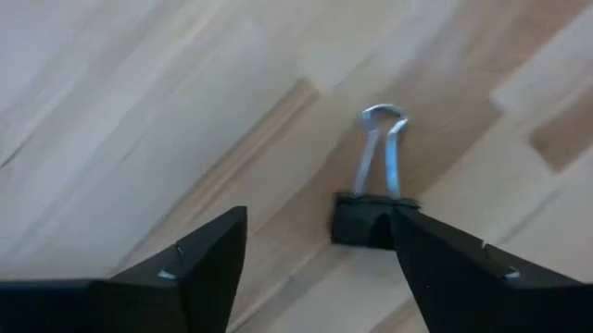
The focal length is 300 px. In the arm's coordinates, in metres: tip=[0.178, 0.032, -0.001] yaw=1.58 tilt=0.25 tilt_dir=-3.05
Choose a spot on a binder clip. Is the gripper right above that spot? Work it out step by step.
Binder clip: pixel (371, 205)
Where the gripper would land: (323, 209)
Error right in the image: about 0.020 m
Error up in the image: about 0.002 m
Image right, in the arm's axes = (cos(yaw), sin(yaw)) = (cos(1.58), sin(1.58)) = (-0.009, 1.000)
Image up, in the arm's axes = (-sin(yaw), cos(yaw)) = (-1.000, -0.009)
Move = error right * image right + error up * image up = 0.020 * (-0.009, 1.000) + 0.002 * (-1.000, -0.009) = (-0.002, 0.020) m
Goal = tip + move = (0.178, 0.032) + (-0.002, 0.020) = (0.176, 0.052) m
Length of the move = sqrt((-0.002)^2 + 0.020^2) = 0.02010 m
Lined up (within 0.02 m)? 0.02010 >= 0.02, so no
